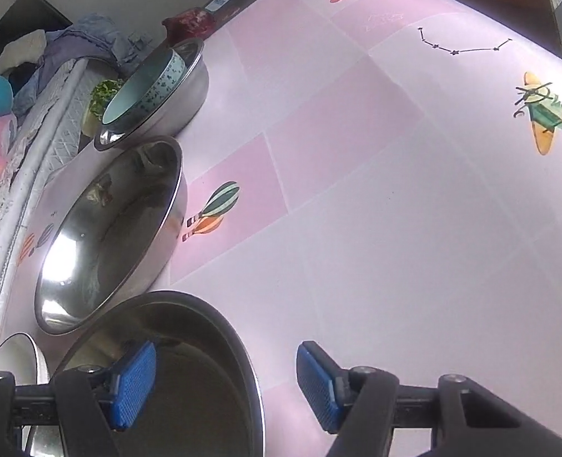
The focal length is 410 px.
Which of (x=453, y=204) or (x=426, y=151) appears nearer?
(x=453, y=204)

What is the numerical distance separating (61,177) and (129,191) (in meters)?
0.331

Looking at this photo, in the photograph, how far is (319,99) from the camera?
11.99 inches

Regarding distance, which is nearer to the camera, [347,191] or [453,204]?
[453,204]

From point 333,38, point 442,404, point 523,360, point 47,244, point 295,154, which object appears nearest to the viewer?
point 442,404

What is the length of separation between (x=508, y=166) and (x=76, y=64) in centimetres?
157.2

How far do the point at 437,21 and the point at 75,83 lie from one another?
1.320m

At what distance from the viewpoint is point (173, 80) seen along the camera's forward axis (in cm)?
40.0

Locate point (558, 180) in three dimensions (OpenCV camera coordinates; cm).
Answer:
(12.7, -2.4, 15.8)

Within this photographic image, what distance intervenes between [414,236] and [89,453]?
172 millimetres

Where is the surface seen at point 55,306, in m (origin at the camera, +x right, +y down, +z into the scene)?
(-0.205, 0.070, 0.337)

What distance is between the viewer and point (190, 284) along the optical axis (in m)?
0.275

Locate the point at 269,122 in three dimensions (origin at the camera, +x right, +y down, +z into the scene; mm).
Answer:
(-8, -86, 329)

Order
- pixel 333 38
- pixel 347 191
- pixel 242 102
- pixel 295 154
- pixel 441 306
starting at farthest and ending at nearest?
pixel 242 102, pixel 333 38, pixel 295 154, pixel 347 191, pixel 441 306

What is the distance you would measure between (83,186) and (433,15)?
1.560ft

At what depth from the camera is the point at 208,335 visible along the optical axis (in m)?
0.201

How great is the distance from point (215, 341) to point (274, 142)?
0.168 m

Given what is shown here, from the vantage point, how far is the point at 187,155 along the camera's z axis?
1.260 ft

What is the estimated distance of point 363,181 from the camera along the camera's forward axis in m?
0.234

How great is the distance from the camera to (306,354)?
0.389 feet

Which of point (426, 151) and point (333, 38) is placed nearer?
point (426, 151)

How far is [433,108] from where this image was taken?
0.230 metres

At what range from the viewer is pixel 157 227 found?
0.273 metres
